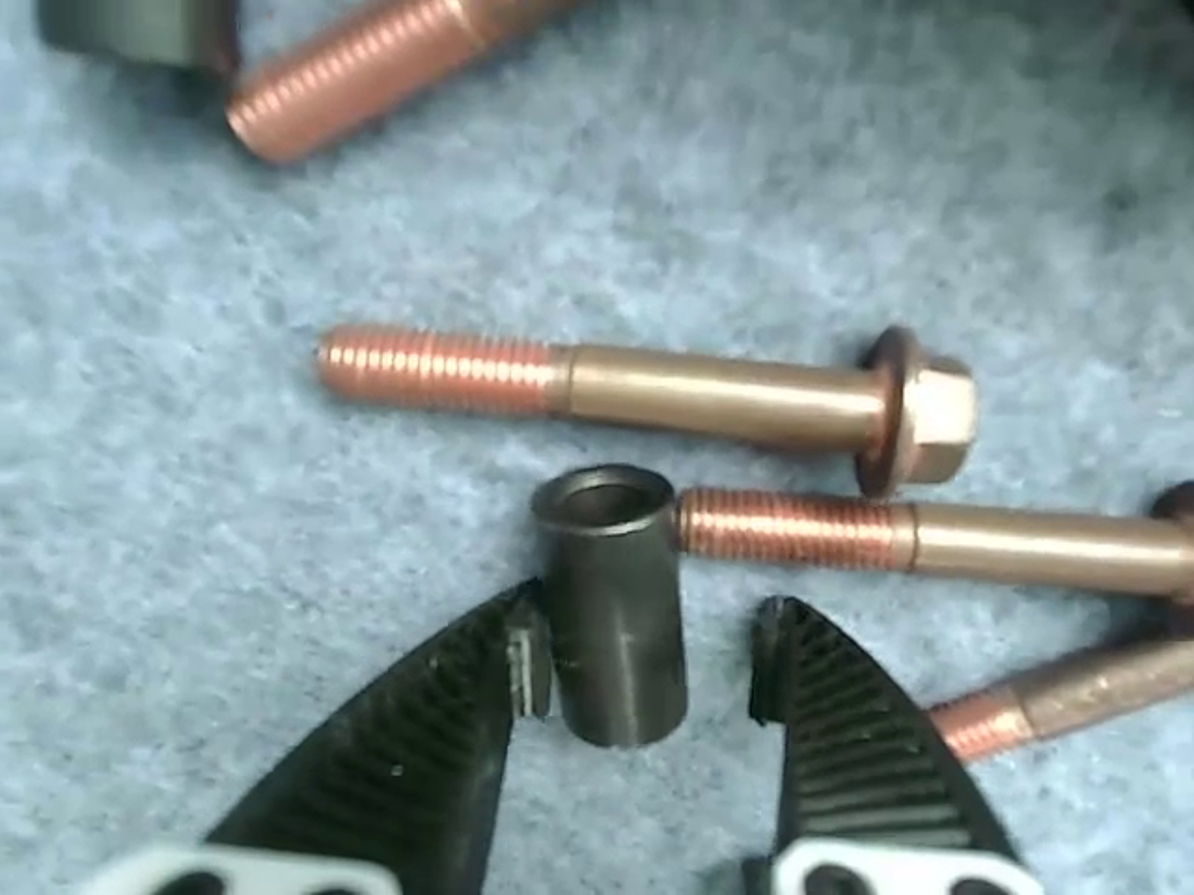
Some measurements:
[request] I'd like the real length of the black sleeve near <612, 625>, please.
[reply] Best guess, 0.036 meters.
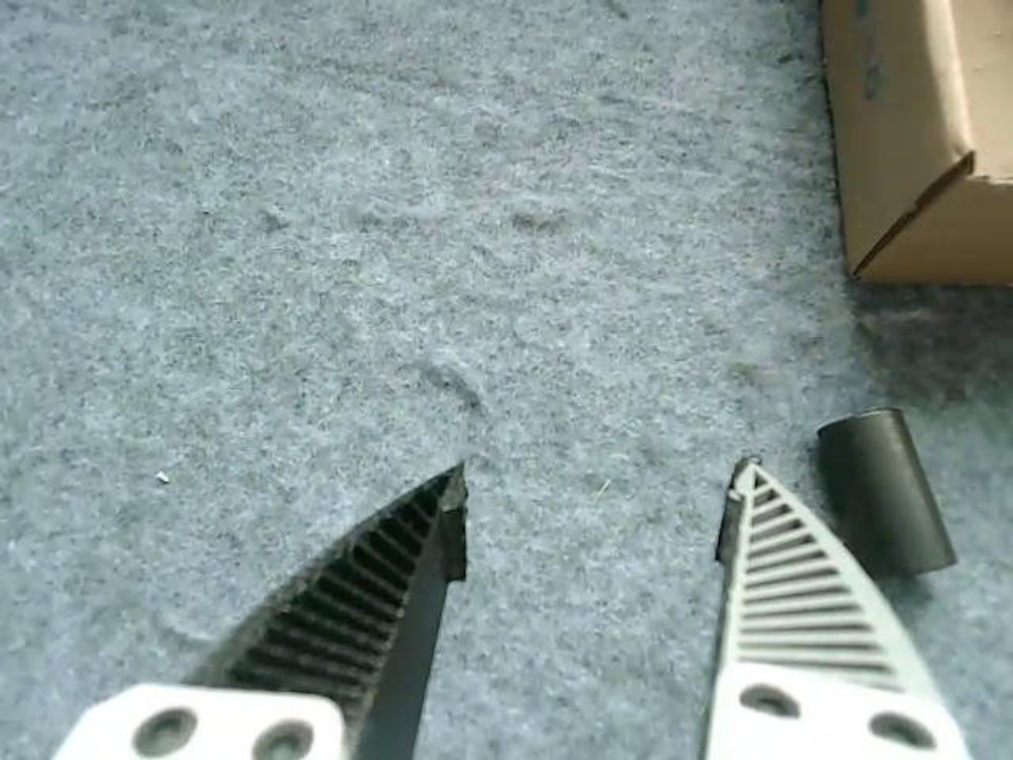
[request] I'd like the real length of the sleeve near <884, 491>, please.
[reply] Best guess, 0.034 meters.
